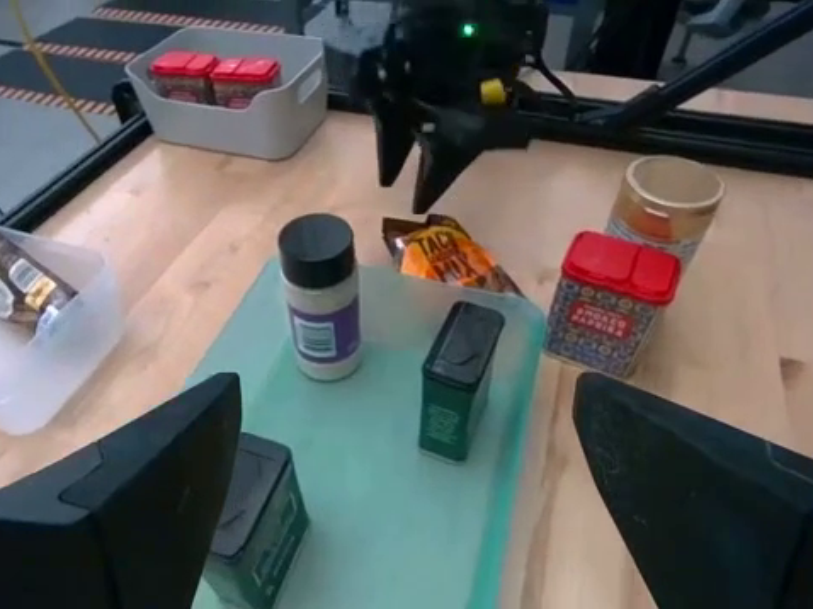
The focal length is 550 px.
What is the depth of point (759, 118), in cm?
57.0
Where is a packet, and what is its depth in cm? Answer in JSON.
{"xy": [17, 291], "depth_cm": 40.4}
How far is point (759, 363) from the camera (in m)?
0.379
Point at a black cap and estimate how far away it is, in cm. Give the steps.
Location: (317, 235)
Opposite edges: (279, 251), (352, 251)
Size in pixels = 352 - 279 = 73 px
Real size ~ 4.1 cm
Depth = focal length * real size / size in pixels = 550 * 4.1 / 73 = 30.9 cm
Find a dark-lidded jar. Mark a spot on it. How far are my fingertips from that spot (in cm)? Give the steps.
Where the fingertips would meet: at (404, 404), depth ~ 11.0 cm
Dark-lidded jar: at (320, 276), depth ~ 31.4 cm
Forward = object depth - fingertip depth = 31.4 - 11.0 = 20.4 cm
Right of the fingertips ~ -2.9 cm
Down from the fingertips ~ -3.7 cm
Distance = sqrt(forward**2 + right**2 + down**2) = sqrt(20.4**2 + (-2.9)**2 + (-3.7)**2) = 20.9 cm
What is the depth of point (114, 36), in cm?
319.0
